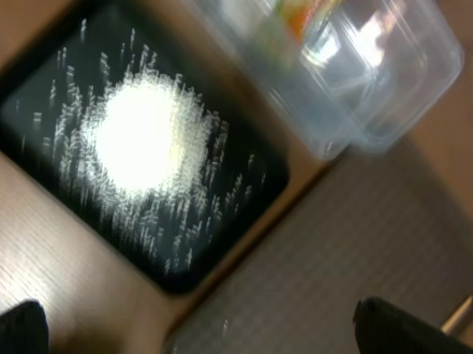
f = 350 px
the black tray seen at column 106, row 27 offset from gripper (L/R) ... 9.4 cm to the left
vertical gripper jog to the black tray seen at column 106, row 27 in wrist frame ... 6.9 cm up
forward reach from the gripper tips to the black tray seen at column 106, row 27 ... 31.9 cm
